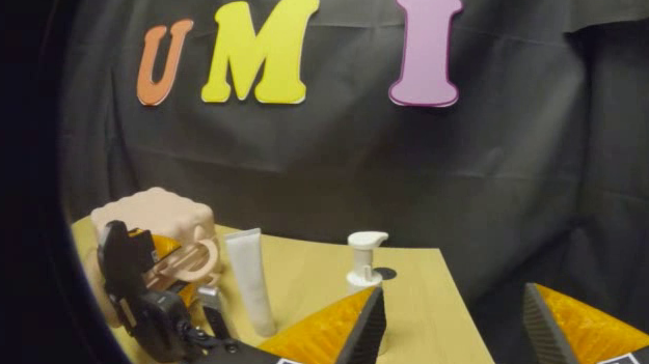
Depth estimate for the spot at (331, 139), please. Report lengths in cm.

86.8 centimeters

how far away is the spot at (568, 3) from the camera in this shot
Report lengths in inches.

25.7 inches

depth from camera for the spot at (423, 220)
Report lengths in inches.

33.8 inches

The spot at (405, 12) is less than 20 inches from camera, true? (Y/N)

N

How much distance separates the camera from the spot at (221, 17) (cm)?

86.1 centimeters

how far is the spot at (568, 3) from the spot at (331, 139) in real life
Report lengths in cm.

80.3 centimeters

